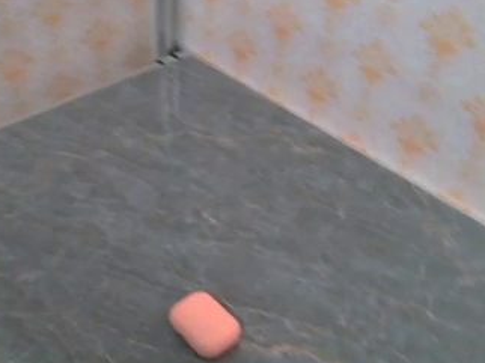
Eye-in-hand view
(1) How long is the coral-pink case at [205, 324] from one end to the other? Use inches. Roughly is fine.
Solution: 2
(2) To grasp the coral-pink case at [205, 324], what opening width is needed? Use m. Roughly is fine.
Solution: 0.04
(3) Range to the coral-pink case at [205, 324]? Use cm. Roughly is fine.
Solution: 49
